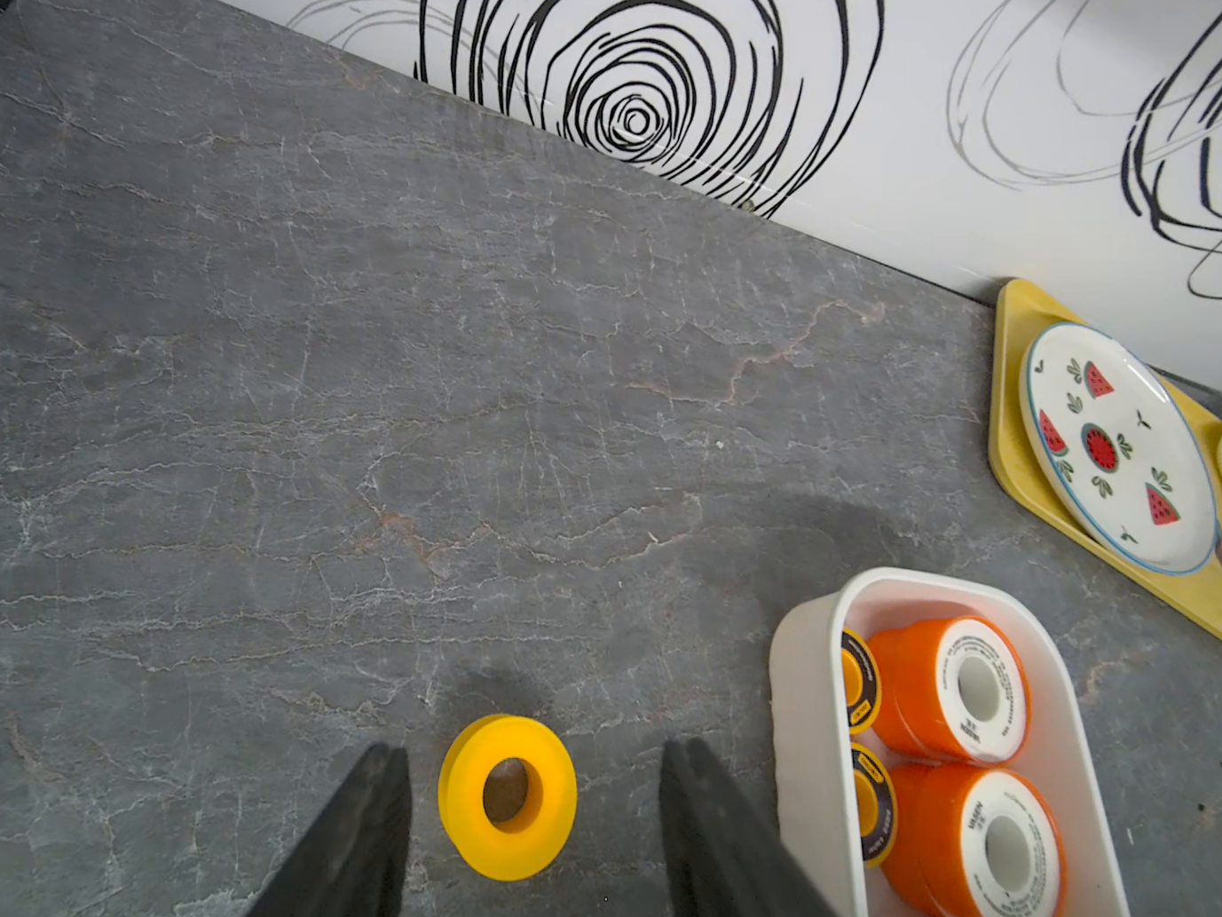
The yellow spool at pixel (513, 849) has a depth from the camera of 24.8 cm.
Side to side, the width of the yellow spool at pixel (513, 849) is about 6.1 cm.
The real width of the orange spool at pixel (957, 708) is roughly 8.1 cm.
